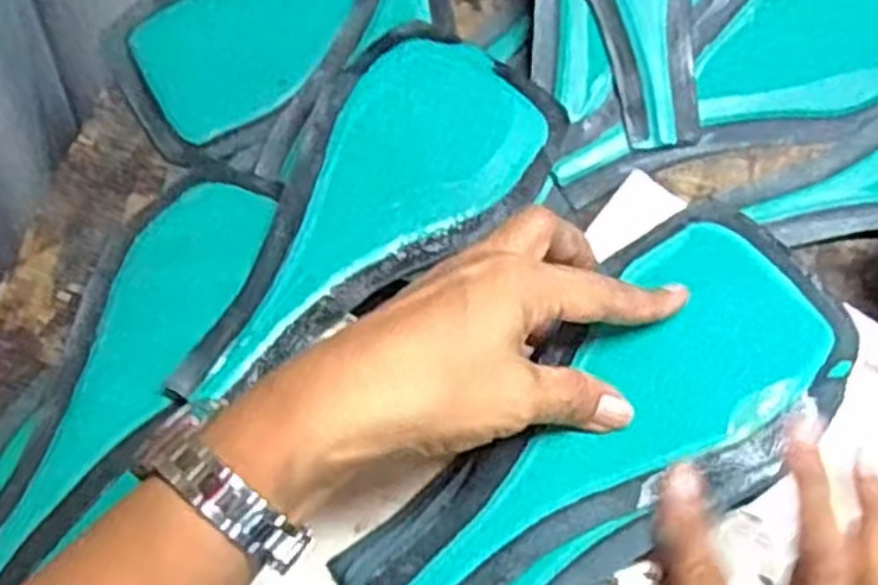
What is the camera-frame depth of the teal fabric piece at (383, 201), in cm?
40.0
